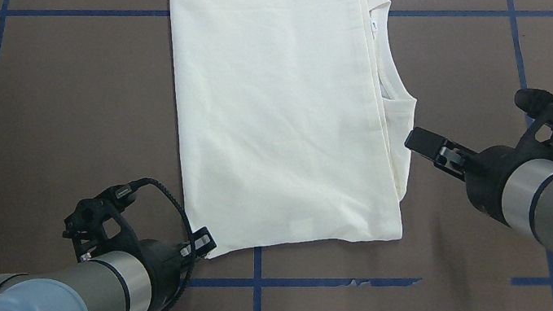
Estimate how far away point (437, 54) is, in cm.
87.8
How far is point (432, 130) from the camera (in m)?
0.83
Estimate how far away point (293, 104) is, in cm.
83.9
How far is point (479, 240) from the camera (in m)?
0.78
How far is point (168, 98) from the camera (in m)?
0.85
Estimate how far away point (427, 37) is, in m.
0.89
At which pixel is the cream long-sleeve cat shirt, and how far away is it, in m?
(295, 126), 0.823 m
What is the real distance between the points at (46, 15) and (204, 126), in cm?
31.5
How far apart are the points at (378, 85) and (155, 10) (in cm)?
36.6
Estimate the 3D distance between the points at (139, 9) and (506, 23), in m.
0.58
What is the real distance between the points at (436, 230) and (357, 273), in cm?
12.4
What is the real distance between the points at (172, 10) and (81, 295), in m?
0.50
